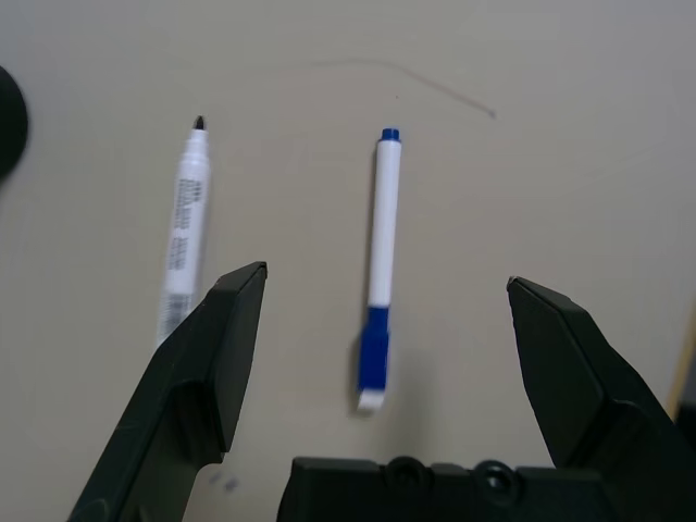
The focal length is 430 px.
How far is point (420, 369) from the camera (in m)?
0.193
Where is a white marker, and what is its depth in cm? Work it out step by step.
Pixel: (179, 293)
Endpoints: (171, 230), (202, 234)
Apparent size = √((202 - 171)² + (234 - 230)²) = 31 px
Real size ≈ 1.4 cm
Distance = focal length · real size / apparent size = 430 · 1.4 / 31 = 19.4 cm
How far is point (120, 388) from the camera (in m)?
0.198
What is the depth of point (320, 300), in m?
0.194
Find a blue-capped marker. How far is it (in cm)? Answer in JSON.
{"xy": [375, 334], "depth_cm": 18.5}
